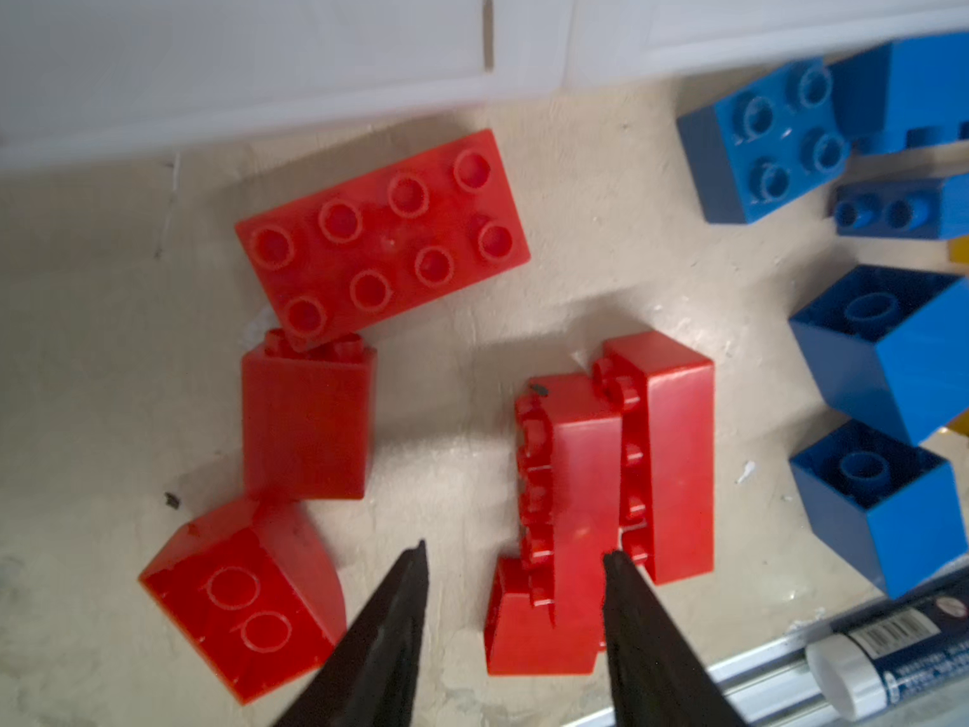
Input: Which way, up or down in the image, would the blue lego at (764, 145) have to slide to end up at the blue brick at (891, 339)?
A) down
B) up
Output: A
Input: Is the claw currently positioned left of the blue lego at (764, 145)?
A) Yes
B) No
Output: A
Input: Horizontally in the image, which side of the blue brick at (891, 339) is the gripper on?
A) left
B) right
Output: A
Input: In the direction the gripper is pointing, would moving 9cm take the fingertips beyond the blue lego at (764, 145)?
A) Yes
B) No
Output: A
